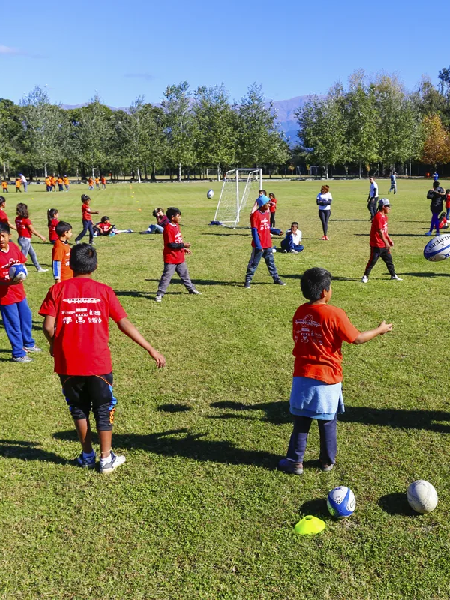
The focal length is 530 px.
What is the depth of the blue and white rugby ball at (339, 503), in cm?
476.6
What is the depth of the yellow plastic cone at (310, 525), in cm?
464.5
